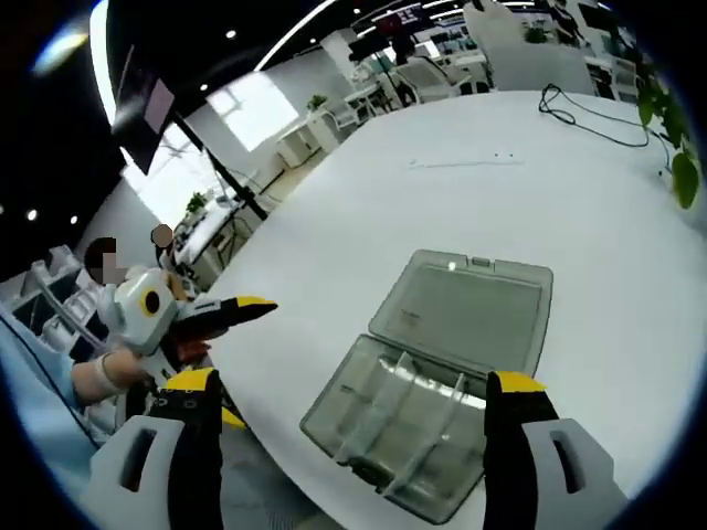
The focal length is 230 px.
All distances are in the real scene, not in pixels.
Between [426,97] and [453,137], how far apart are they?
64.12 inches

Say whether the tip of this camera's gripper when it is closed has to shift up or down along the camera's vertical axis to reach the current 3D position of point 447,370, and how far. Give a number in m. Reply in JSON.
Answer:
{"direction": "down", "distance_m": 0.020}

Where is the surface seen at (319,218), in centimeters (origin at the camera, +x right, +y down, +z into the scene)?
(-8.1, -12.3, 53.7)

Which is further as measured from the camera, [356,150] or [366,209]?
[356,150]

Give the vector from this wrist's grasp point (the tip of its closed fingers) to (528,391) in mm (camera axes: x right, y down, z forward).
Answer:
(69, -11, -57)

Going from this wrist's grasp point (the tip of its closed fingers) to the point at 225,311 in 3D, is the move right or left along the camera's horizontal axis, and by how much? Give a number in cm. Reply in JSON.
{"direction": "left", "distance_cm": 15.0}

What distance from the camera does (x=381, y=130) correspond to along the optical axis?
2.565ft

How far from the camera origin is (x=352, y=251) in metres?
0.39

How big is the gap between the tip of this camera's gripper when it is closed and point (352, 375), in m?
0.10

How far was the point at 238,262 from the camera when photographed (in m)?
0.66

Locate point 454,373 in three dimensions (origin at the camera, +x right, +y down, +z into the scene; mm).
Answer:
(81, 84, 165)

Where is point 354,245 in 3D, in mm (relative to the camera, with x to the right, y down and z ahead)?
(0, -42, 397)

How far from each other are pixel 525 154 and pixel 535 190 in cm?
12.4

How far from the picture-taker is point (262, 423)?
0.25m

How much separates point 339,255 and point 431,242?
0.16 m

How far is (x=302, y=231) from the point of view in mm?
539

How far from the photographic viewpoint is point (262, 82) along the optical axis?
11.731 feet

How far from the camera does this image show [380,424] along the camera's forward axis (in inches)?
7.25

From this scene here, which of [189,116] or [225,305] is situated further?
[189,116]

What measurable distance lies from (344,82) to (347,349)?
21.554 ft

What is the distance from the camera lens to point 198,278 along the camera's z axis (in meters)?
2.36

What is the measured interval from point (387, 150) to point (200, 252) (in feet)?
2.21

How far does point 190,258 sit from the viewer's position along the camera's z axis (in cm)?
67.6

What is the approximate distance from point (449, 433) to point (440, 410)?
2.5cm

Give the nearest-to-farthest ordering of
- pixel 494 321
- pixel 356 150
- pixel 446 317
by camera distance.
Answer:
pixel 494 321 < pixel 446 317 < pixel 356 150

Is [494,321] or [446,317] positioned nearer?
[494,321]

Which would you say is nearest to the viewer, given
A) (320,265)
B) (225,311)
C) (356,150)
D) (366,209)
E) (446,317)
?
(446,317)
